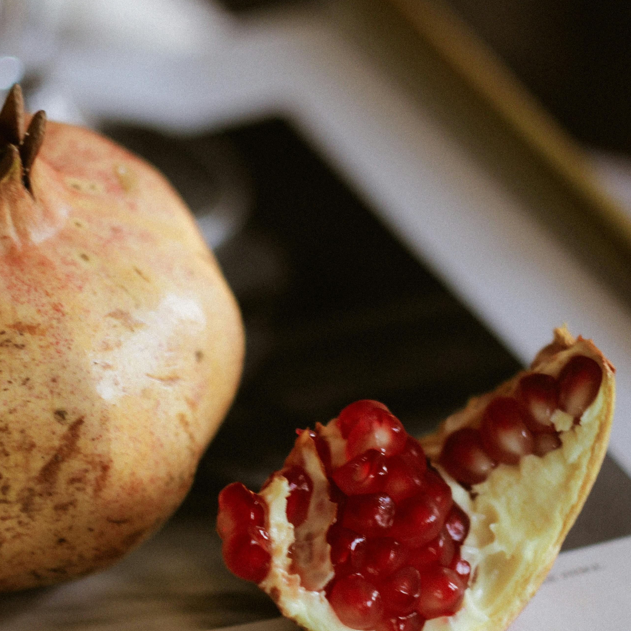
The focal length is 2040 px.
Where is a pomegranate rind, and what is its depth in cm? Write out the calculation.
Location: (490, 541)
Endpoints: (304, 627), (612, 419)
Apparent size = √((612 − 304)² + (627 − 419)²) = 372 px
Actual size ≈ 6.7 cm
Distance from the camera = focal length × actual size / apparent size = 2040 × 6.7 / 372 = 36.7 cm
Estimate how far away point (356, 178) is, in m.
0.535
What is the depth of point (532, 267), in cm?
49.6
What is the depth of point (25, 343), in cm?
35.4
